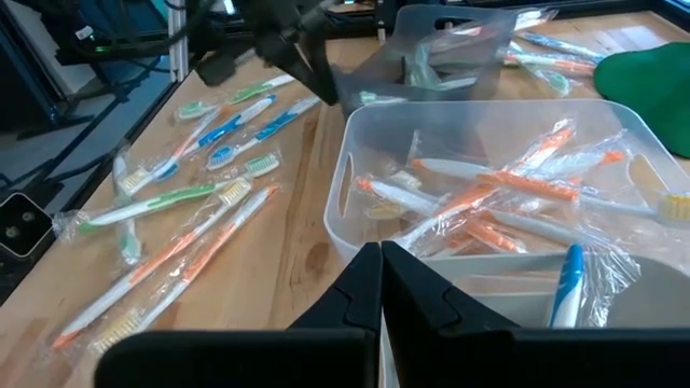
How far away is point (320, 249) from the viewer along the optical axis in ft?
0.919

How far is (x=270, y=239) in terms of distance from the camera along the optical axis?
0.292m

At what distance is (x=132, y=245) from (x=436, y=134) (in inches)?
10.66

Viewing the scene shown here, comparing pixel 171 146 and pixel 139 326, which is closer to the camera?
pixel 139 326

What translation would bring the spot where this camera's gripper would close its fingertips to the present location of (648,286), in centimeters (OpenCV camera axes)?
(12.2, 2.3, 4.5)

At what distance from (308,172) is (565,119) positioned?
0.733 ft

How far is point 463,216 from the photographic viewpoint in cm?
23.2

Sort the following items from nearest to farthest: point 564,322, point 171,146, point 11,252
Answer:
point 564,322
point 11,252
point 171,146

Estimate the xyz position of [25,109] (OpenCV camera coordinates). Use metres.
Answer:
(-2.097, -0.541, 2.212)

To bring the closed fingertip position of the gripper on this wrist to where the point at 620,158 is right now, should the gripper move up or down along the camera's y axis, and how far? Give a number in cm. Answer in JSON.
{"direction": "up", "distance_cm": 4.2}

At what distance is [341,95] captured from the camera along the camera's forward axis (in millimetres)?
337

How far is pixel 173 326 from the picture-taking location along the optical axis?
24.4cm

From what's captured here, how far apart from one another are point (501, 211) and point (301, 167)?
0.201 metres

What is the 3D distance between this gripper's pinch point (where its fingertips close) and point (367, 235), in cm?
16.5

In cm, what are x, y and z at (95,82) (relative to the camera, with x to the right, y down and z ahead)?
(-201.1, -87.2, 269.8)

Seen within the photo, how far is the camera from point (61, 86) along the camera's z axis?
243.0 cm

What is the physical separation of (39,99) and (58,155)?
524 mm

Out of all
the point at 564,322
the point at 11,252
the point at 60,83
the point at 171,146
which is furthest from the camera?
the point at 60,83

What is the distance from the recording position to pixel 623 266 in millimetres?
156

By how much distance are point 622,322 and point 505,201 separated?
0.094 metres

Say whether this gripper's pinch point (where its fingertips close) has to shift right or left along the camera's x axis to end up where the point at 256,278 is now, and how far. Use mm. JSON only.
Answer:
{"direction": "left", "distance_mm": 84}

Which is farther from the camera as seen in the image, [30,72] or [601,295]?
[30,72]

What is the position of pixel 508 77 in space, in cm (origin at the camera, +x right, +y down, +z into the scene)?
(19.6, -14.7, 43.8)

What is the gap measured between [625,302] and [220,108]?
0.442 meters

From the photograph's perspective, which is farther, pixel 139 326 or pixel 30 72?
pixel 30 72

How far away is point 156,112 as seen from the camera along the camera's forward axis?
1.533 feet

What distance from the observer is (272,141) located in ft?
1.293
